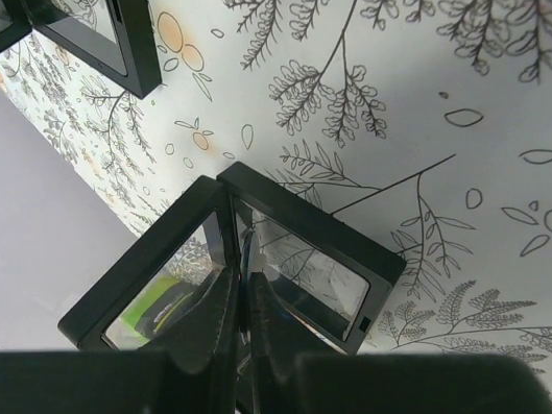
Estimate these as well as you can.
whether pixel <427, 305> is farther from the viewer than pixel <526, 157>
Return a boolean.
true
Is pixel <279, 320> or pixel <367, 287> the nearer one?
pixel <279, 320>
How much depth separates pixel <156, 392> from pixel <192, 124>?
about 0.113 m
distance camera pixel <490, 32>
about 0.071 m
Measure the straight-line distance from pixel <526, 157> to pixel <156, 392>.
about 0.077 m
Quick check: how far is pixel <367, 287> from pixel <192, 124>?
about 0.085 m
